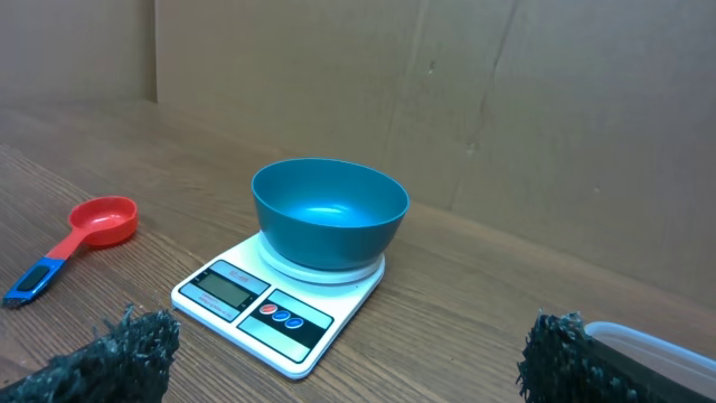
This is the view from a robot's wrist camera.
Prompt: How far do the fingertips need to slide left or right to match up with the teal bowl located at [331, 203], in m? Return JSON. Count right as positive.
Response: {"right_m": -0.033}

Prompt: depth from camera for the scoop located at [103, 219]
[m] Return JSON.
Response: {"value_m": 0.415}

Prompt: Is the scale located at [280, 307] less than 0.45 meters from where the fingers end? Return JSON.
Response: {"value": true}

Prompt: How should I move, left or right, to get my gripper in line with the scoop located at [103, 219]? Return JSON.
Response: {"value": "left"}

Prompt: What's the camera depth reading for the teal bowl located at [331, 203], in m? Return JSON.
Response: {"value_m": 0.469}

